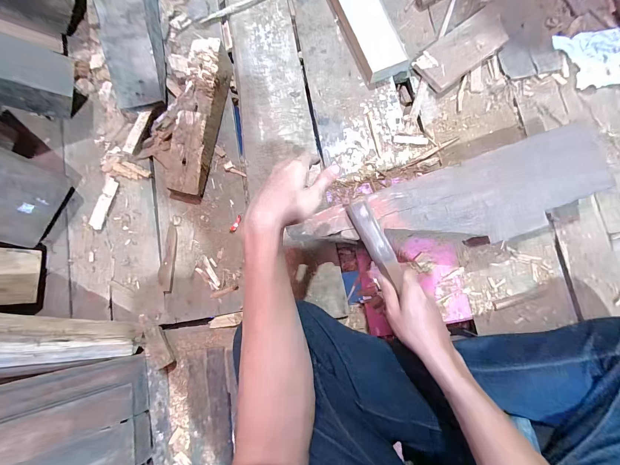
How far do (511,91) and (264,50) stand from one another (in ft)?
1.699

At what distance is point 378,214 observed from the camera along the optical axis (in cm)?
46.2

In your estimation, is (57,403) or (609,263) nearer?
(57,403)

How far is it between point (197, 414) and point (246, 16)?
82.5 cm

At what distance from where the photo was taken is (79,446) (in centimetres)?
43.0

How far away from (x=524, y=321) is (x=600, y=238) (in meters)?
0.218

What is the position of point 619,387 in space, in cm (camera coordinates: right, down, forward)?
(39.6, 19.8, 36.3)

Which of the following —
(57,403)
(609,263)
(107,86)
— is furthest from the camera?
(107,86)

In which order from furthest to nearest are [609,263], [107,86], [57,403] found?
[107,86], [609,263], [57,403]

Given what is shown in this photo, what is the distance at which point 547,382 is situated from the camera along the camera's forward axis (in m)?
0.399

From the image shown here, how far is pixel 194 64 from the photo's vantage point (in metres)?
0.541

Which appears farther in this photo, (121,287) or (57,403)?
(121,287)

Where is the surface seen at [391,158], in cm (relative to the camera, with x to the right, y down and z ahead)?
(16.1, -14.7, 56.4)

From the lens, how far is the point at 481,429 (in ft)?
1.019

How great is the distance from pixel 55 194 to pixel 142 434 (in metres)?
0.468

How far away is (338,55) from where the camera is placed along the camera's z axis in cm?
60.3

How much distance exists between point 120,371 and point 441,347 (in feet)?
1.759

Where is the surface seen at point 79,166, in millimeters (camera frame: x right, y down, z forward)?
(-481, -137, 593)

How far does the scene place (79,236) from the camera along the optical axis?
57.3cm

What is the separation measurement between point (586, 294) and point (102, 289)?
0.911 metres

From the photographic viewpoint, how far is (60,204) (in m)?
0.554

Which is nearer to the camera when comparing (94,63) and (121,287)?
(121,287)

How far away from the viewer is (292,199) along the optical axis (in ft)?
0.990
